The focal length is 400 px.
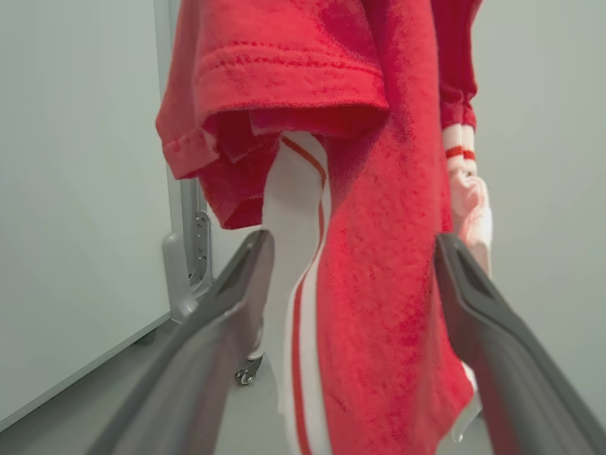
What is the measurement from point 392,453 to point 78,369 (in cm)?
70.0

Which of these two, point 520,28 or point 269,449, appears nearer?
point 520,28

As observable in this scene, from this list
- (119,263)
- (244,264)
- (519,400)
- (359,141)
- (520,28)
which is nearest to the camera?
(519,400)

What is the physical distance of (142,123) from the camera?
0.629m

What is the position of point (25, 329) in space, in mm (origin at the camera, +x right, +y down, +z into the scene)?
(-380, 139, 576)

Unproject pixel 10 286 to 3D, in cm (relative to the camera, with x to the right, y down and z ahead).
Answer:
(-37.7, 7.6, 54.1)

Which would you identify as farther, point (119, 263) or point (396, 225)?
point (119, 263)

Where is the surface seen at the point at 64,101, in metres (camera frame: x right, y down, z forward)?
(-0.304, -0.162, 0.523)

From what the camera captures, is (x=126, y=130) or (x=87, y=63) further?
(x=126, y=130)

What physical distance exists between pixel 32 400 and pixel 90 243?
0.246 m

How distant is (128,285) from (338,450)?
674mm

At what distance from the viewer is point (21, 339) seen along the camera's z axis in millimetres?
577

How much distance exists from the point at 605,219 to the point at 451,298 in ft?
1.802

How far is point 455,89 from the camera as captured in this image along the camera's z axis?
0.152 metres

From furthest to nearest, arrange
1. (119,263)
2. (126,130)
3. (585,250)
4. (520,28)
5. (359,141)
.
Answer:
(119,263)
(126,130)
(585,250)
(520,28)
(359,141)

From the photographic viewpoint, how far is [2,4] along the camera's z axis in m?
0.434

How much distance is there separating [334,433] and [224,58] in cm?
10.6

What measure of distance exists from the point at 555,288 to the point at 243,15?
0.609m

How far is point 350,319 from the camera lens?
114mm

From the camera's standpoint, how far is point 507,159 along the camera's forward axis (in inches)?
20.82

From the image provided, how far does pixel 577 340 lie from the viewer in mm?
563

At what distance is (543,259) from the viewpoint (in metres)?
0.550

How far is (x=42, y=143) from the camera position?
51.9cm
